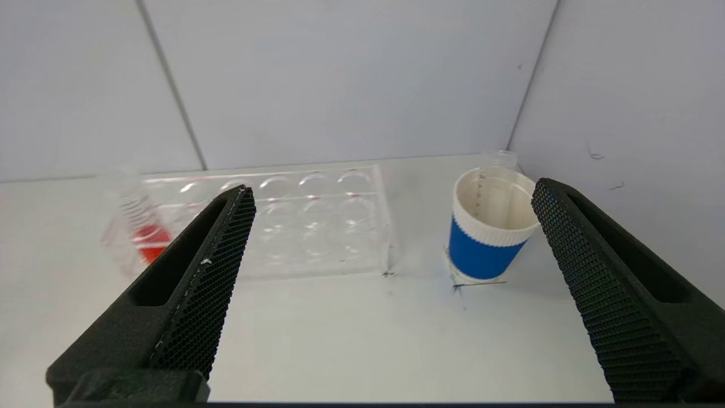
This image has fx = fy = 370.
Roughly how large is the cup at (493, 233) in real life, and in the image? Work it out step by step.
True span ≈ 10.6 cm
Edges: (488, 282), (501, 168)
Span in pixels = √((501 - 488)² + (282 - 168)²) = 115 px
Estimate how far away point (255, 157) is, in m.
0.462
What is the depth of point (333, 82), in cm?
40.1
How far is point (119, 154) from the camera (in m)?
0.439
